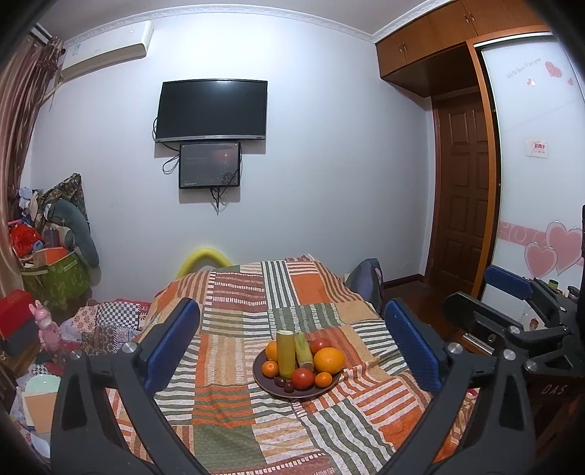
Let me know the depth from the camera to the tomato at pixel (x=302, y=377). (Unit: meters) 0.373 m
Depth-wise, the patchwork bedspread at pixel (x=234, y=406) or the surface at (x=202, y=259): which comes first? The patchwork bedspread at pixel (x=234, y=406)
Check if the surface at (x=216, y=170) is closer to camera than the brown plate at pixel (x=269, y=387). No
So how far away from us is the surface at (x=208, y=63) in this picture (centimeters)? 115.6 cm
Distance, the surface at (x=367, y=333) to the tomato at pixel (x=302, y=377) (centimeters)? 26.3 cm
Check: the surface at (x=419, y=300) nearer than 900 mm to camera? No
